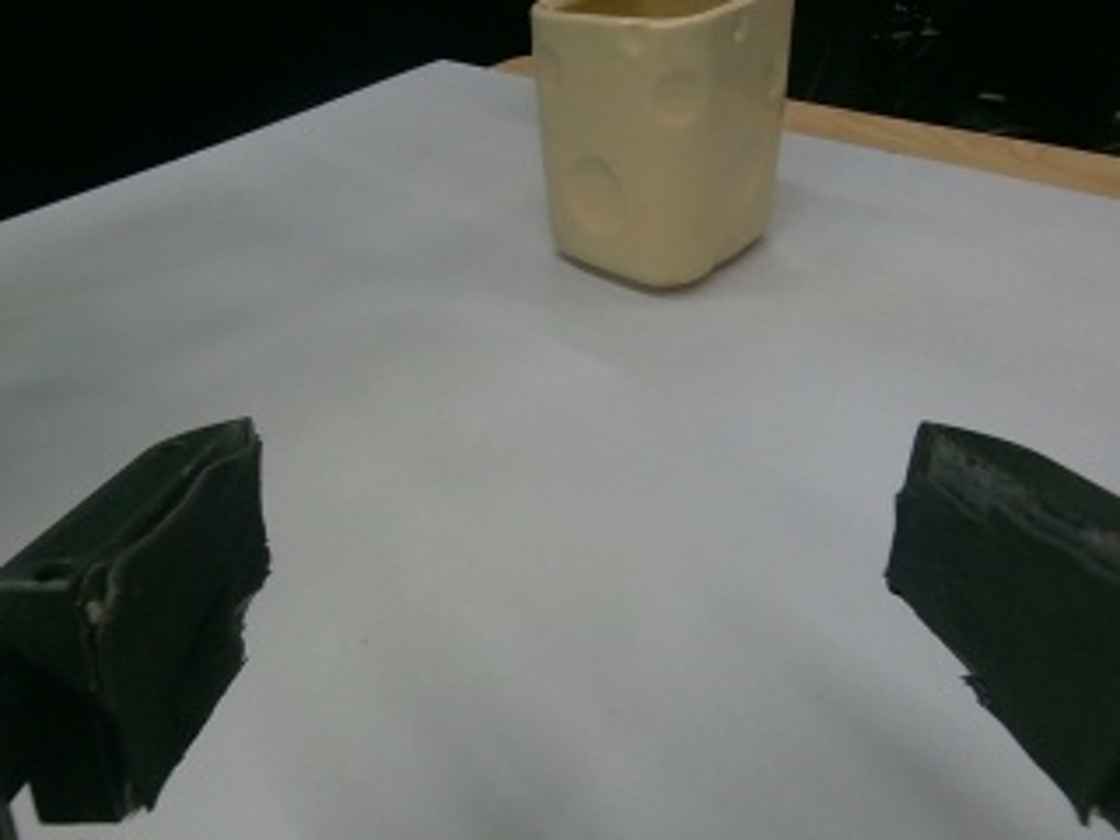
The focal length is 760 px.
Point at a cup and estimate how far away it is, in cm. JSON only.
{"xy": [663, 71], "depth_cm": 26.4}
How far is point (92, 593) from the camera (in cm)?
6.4
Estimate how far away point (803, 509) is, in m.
0.227
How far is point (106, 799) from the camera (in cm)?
6.8
